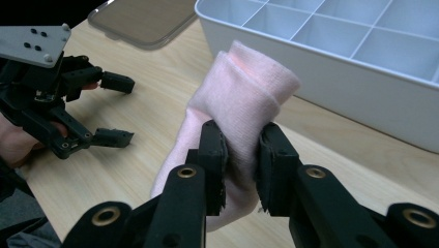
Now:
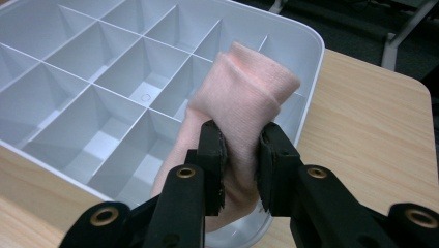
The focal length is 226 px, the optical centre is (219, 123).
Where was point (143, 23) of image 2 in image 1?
out of view
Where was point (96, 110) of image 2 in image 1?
[306, 39]
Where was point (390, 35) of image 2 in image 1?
out of view
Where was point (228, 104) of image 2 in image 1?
moved
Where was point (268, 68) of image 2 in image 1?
moved
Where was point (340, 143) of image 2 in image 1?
out of view
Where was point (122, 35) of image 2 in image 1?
out of view
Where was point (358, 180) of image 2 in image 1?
out of view
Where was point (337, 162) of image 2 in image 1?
out of view
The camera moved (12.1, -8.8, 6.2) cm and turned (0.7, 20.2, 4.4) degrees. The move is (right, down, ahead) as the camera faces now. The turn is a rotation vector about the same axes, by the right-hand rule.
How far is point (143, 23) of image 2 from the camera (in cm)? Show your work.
Match in image 1: out of view, so can't triangulate
Depth ≈ 33.0 cm
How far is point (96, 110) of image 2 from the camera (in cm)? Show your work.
Match in image 1: (306, 39)
Lens distortion: small
Corrected for the turn = (306, 39) rotated by (-0.7, -20.2, -4.4) degrees = (216, 44)
Disparity in x = 216 - 96 = 120 px
Pixels from centre = 216 - 219 = -3 px
Depth = (focal length * move right - pixels from centre * move ahead) / disparity = (226 * 12.1 - (-3) * 6.2) / 120 = (2734.6 - (-18.6)) / 120 = 2753.2 / 120 = 22.9 cm
